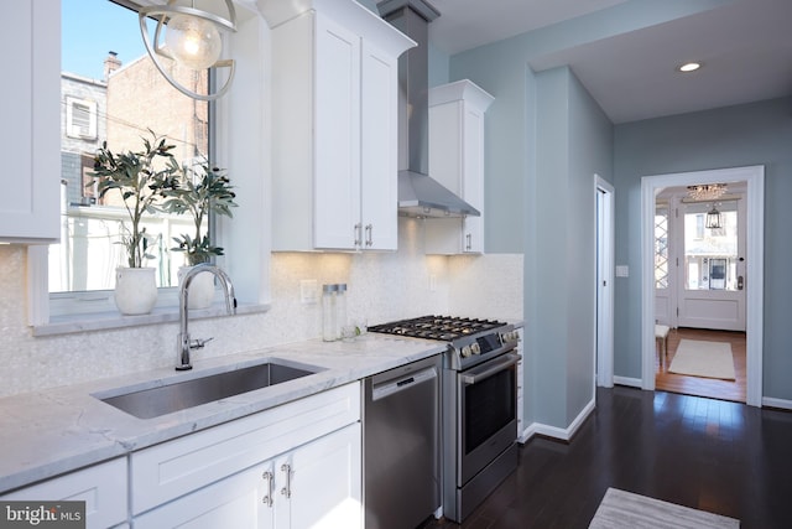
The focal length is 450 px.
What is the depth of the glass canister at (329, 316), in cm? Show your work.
Edge pixels: (330, 284), (329, 341)
Real span: about 31.4 cm
Span in the image = sqrt((330 - 329)^2 + (341 - 284)^2) = 57 px
Distance from the camera = focal length * real span / span in the image = 450 * 31.4 / 57 = 247.9 cm
